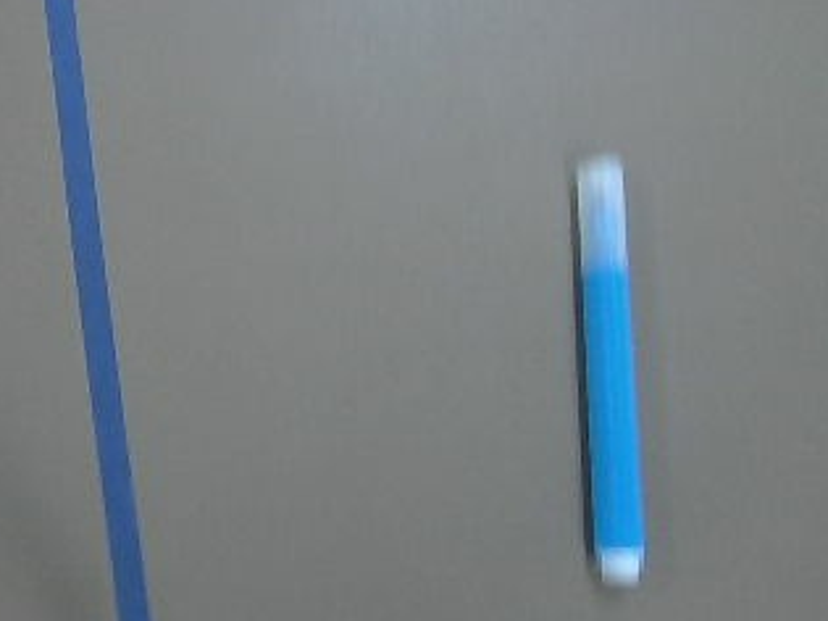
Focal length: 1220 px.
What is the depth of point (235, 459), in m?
0.40
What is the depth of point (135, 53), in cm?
42.4
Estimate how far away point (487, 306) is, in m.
0.42
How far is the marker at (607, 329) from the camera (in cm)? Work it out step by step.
Actual size ≈ 14.7 cm
Opposite edges: (599, 156), (620, 585)
Apparent size = √((620 − 599)² + (585 − 156)²) = 430 px
Depth = focal length × actual size / apparent size = 1220 × 14.7 / 430 = 41.7 cm
